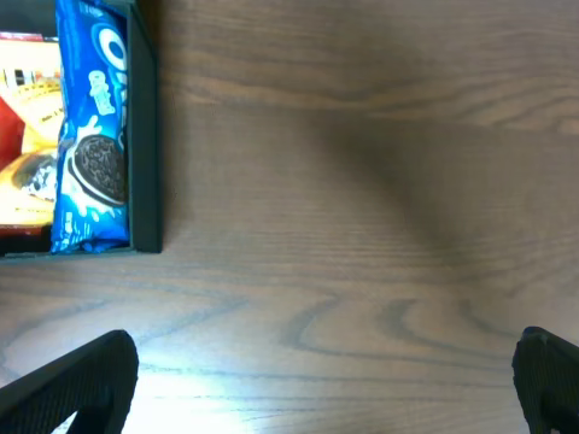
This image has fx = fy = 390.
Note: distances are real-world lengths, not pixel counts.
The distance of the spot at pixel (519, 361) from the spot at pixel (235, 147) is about 31.4 centimetres.
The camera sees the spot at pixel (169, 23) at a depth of 37.5 centimetres.
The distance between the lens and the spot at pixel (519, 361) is 8.8 centimetres.
